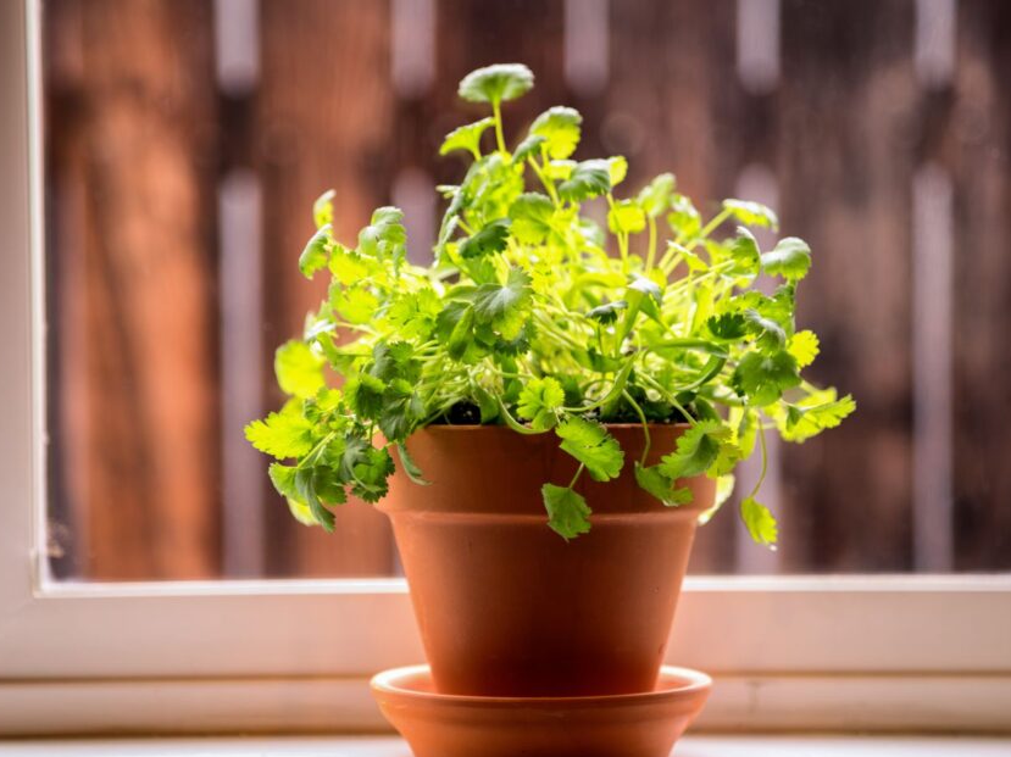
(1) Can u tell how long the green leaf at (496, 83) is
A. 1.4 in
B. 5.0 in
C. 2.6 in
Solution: A
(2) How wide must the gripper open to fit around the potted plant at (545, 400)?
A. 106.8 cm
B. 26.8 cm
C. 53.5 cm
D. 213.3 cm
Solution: B
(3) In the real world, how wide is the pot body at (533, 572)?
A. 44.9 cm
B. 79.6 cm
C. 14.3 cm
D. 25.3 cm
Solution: C
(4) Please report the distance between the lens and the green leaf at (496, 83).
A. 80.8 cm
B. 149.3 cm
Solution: A
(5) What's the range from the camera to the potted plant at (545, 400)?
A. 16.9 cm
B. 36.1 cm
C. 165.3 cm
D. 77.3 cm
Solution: D
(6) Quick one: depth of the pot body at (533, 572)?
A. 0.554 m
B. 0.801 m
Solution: B
